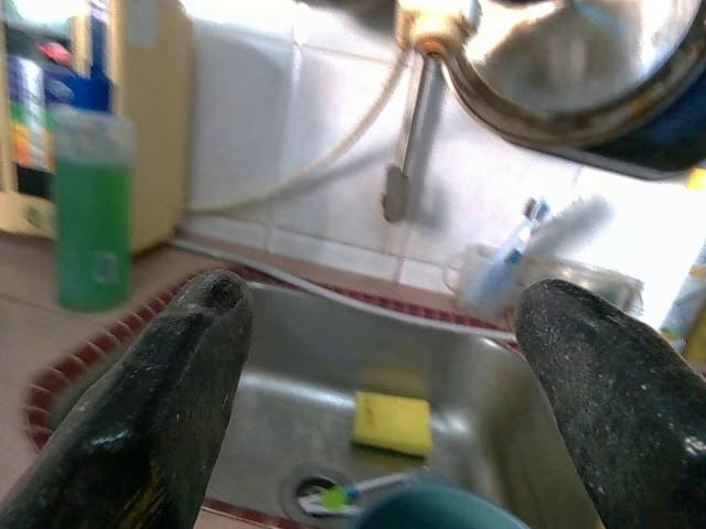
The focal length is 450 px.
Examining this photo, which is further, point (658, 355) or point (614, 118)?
point (614, 118)

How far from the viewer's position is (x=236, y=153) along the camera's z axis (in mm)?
599

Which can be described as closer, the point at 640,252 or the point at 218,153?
the point at 640,252

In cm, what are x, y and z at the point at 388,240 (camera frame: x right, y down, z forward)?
(4.5, -2.9, 60.9)

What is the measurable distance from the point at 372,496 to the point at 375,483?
0.018 m

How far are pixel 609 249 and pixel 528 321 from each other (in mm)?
561

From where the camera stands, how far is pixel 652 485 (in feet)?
0.199

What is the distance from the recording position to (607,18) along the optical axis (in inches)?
16.66

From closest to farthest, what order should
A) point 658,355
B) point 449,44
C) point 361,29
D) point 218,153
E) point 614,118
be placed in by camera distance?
point 658,355
point 449,44
point 614,118
point 361,29
point 218,153

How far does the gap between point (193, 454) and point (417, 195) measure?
541 mm

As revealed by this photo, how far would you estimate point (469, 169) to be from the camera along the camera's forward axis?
56.6cm

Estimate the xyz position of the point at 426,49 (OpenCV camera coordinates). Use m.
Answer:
(0.056, -0.171, 0.352)

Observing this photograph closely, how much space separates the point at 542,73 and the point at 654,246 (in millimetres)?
234

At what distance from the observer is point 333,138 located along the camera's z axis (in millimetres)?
577

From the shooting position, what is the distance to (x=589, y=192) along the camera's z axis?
0.555 m

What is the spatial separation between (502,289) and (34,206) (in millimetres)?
529

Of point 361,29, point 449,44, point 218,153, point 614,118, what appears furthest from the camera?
point 218,153

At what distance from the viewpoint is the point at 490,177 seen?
0.566 metres

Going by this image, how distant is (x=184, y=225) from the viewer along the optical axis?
24.98 inches

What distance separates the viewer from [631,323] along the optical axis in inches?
2.99

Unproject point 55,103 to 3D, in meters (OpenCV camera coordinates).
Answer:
(-0.288, -0.153, 0.420)

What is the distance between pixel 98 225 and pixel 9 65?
0.193 m

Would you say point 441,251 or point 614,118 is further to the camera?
point 441,251
